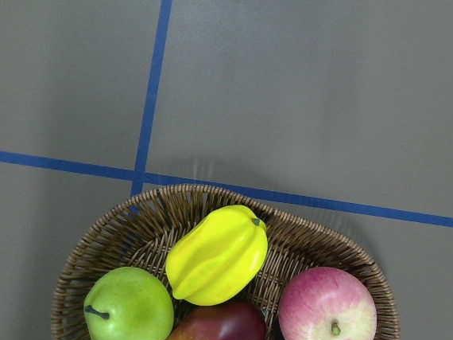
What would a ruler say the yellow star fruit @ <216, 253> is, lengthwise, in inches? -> 3.6 in
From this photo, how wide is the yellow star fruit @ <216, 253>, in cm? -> 6.3 cm
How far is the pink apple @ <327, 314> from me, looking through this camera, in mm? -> 291 mm
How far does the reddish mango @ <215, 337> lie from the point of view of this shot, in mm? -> 303 mm
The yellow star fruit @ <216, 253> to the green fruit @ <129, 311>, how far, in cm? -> 8.2 cm
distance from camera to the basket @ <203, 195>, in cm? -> 32.6 cm
